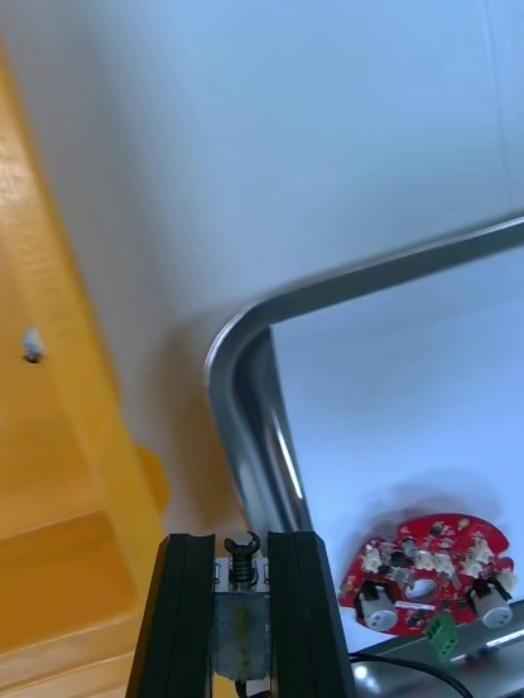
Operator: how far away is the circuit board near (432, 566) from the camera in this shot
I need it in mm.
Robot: That's 263 mm.
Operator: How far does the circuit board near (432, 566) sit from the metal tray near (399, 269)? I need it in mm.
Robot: Estimated: 160 mm.
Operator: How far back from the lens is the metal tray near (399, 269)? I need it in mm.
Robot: It's 199 mm away.
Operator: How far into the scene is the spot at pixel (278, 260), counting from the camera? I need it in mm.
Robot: 222 mm, roughly.
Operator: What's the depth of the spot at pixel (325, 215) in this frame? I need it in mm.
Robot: Roughly 219 mm from the viewpoint.
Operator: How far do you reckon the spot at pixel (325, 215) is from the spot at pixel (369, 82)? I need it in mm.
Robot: Somewhere around 59 mm.
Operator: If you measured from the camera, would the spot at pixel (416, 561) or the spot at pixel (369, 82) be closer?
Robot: Should be the spot at pixel (369, 82).
